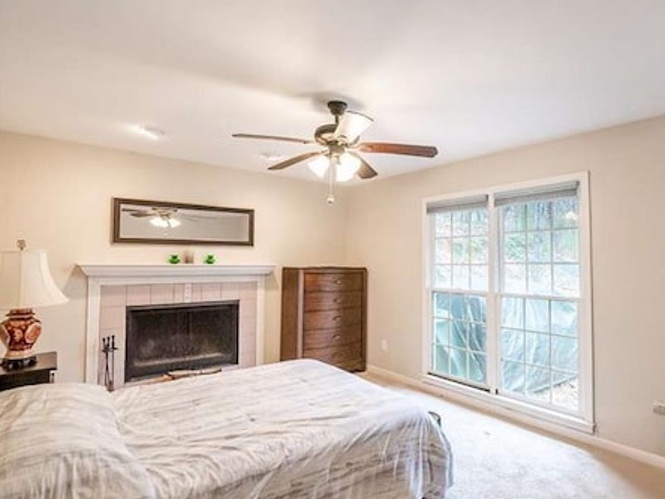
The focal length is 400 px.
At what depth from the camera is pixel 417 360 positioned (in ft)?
14.6

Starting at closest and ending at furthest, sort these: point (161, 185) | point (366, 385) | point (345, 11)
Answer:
point (345, 11) < point (366, 385) < point (161, 185)

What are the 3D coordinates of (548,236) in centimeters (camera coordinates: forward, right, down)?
(332, 189, -12)

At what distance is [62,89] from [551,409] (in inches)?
168

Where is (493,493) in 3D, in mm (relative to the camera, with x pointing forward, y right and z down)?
(2339, 981, 1472)

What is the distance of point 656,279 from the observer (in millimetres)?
2592

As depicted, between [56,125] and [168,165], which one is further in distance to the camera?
[168,165]

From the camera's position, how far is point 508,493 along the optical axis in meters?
2.33

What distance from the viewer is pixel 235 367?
4678mm

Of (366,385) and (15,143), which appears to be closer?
(366,385)

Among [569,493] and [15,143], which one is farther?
[15,143]

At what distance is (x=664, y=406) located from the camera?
8.27 feet

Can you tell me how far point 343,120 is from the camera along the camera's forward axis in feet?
7.89

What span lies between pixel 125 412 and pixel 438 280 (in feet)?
10.2

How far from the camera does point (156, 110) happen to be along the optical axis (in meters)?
3.03

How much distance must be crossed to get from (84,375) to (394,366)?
3104 mm

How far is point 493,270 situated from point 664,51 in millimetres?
2220

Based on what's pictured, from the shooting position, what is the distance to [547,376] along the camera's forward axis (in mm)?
3294

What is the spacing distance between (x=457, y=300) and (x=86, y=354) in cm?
359

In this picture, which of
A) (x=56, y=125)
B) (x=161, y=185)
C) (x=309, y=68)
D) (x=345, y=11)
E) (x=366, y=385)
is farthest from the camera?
(x=161, y=185)

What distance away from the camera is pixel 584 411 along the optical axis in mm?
2979

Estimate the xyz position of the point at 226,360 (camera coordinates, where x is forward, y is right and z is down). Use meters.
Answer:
(4.69, -1.14, 1.24)

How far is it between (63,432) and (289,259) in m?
3.66
